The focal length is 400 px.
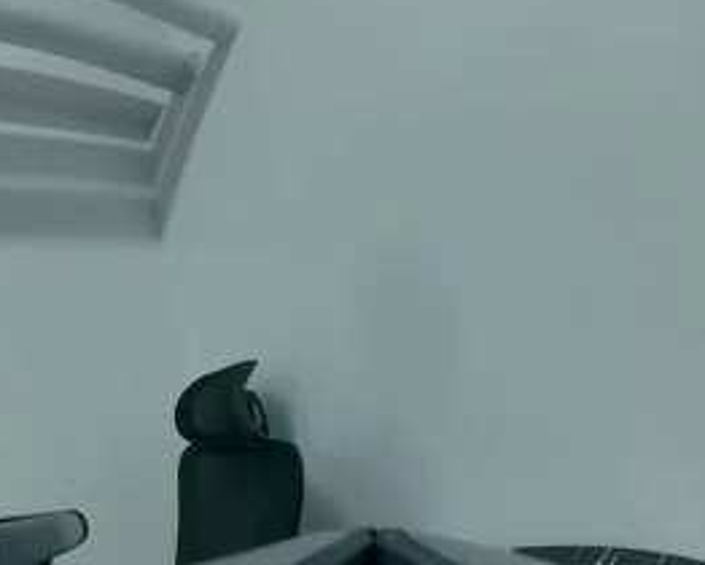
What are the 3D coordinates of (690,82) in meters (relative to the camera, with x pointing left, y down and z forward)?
(-0.463, -0.296, 0.437)

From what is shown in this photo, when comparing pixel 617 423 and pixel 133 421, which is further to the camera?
pixel 133 421

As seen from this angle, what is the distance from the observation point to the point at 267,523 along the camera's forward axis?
2.116 ft

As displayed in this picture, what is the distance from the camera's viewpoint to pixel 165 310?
1208 millimetres

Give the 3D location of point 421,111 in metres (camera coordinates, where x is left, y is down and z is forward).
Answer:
(-0.119, -0.309, 0.701)

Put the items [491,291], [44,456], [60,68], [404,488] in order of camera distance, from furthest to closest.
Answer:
[60,68], [44,456], [404,488], [491,291]

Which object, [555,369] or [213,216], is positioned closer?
[555,369]

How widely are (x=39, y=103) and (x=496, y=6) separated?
124.9 cm

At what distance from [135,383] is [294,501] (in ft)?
2.277

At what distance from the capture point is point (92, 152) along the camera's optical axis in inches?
45.98

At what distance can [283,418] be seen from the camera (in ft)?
3.007

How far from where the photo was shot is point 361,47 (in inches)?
30.64

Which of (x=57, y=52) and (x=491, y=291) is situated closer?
(x=491, y=291)

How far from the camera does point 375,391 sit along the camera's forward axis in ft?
2.490

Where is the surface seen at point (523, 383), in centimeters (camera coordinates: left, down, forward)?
(-26.8, 15.6, 58.7)

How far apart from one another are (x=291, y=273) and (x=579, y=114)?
63.2 cm

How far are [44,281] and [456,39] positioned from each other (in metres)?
1.136

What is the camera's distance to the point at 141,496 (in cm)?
95.5

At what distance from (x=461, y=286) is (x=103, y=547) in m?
1.080

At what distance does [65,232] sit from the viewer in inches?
41.29

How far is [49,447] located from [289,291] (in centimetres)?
73.8

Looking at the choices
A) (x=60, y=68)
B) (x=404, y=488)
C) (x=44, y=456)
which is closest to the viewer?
(x=404, y=488)

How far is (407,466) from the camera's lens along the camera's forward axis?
27.92 inches
